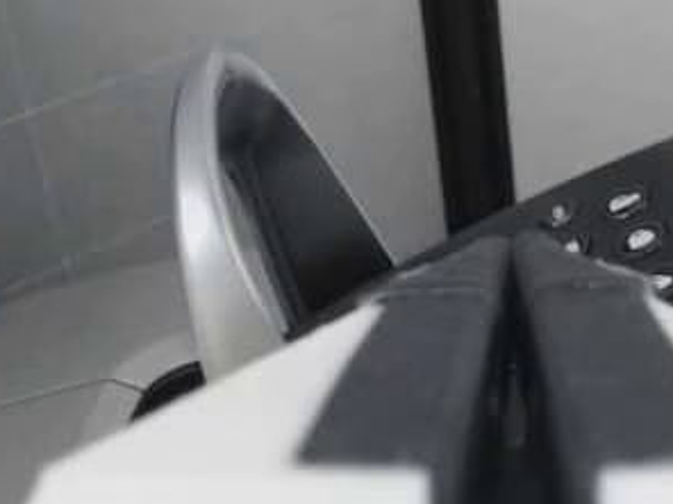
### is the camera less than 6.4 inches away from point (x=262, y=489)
yes

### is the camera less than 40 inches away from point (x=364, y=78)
yes

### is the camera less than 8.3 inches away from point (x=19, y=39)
no

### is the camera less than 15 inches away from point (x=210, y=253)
yes

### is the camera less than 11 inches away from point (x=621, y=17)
no

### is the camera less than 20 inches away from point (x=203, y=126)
yes

